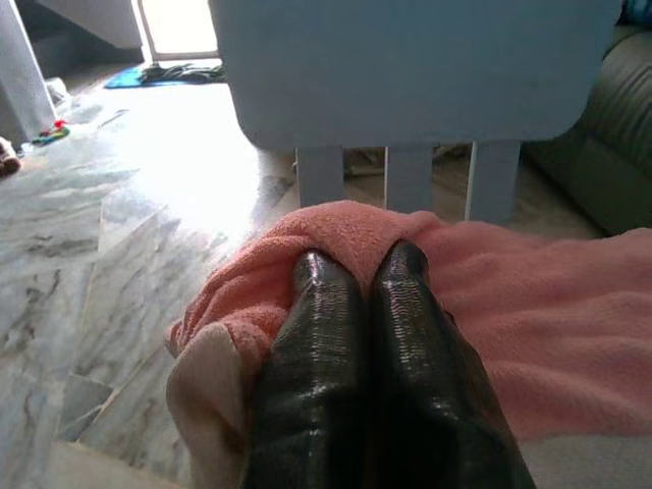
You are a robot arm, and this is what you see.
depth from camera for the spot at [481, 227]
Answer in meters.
about 0.136 m
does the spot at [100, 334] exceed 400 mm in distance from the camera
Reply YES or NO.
YES
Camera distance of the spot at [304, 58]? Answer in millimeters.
about 360 mm
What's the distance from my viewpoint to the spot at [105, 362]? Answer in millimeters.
about 780 mm
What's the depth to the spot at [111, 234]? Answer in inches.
about 42.3 in
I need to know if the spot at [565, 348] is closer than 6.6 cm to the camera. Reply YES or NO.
NO
